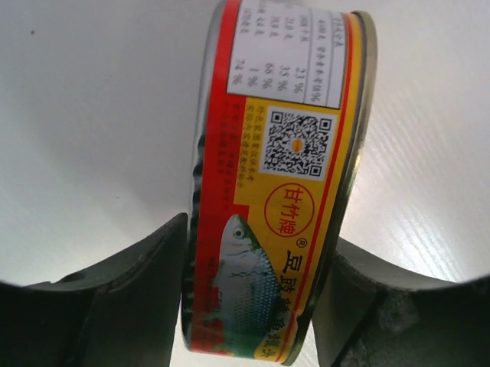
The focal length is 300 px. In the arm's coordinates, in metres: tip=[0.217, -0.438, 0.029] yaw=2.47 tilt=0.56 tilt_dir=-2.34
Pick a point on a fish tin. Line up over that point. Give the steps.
Fish tin: at (289, 69)
Where the gripper would land: (242, 221)
Offset right in the image ≈ 0.009 m
Offset up in the image ≈ 0.067 m
Image right, in the arm's axes = (cos(yaw), sin(yaw)) = (cos(2.47), sin(2.47)) = (-0.783, 0.622)
Image up, in the arm's axes = (-sin(yaw), cos(yaw)) = (-0.622, -0.783)
Move = offset right × image right + offset up × image up = 0.009 × (-0.783, 0.622) + 0.067 × (-0.622, -0.783) = (-0.049, -0.047) m
New position = tip + move = (0.217, -0.438) + (-0.049, -0.047) = (0.168, -0.485) m
Distance to move = √((-0.049)² + (-0.047)²) = 0.068 m
Lined up to begin with (within 0.02 m)? 0.068 ≥ 0.02, so no
